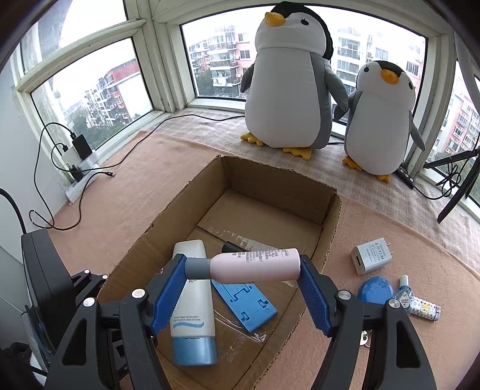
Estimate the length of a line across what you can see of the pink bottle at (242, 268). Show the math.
True span ≈ 1.9 cm
Edge pixels: (241, 252), (243, 283)
Span in the image = √((243 - 241)² + (283 - 252)²) = 31 px
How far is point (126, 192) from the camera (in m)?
0.318
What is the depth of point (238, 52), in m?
0.365
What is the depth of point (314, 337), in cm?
15.0
